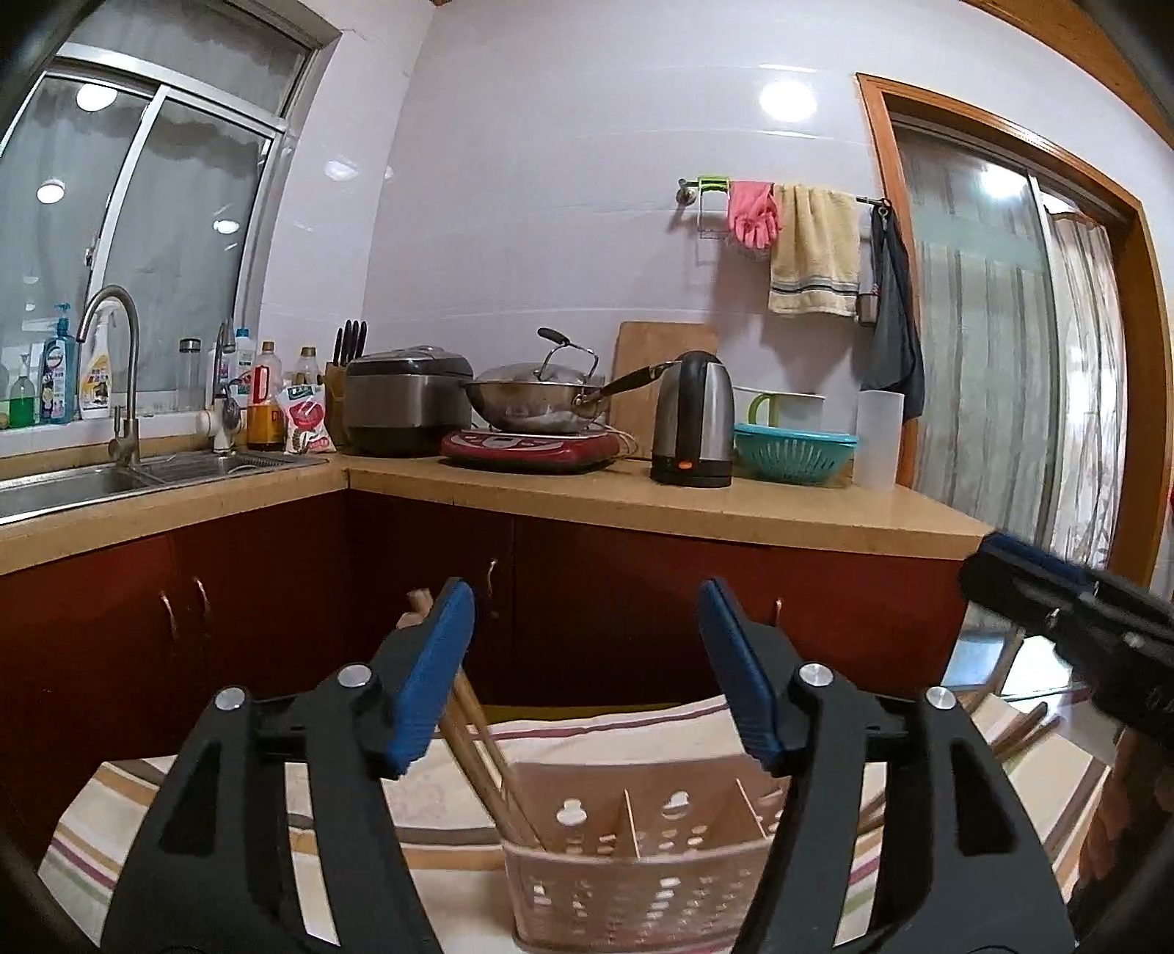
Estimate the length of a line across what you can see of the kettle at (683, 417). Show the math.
Physical span: about 13.9 cm
Edges: (655, 415), (733, 421)
Span in the image = sqrt((733 - 655)^2 + (421 - 415)^2) = 78 px
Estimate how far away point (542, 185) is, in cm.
118.0
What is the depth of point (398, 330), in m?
1.38
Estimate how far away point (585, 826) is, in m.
0.20
